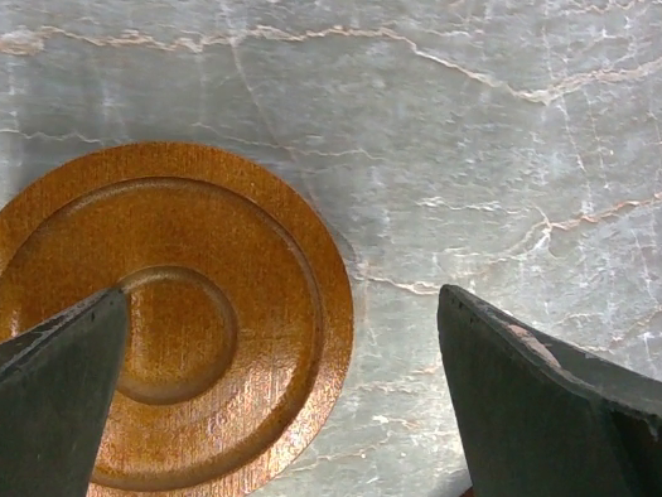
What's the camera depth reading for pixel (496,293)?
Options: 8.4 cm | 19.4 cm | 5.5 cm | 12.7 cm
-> 19.4 cm
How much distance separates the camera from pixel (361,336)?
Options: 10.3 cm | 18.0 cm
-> 18.0 cm
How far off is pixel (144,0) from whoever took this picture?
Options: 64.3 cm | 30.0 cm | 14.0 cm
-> 14.0 cm
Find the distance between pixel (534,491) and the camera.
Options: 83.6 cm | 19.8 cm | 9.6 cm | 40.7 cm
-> 9.6 cm
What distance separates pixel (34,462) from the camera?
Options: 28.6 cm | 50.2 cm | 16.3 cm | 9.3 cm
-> 9.3 cm
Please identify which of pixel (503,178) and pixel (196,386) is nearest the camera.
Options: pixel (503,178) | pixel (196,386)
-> pixel (196,386)
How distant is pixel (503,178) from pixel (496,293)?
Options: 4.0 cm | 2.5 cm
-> 4.0 cm
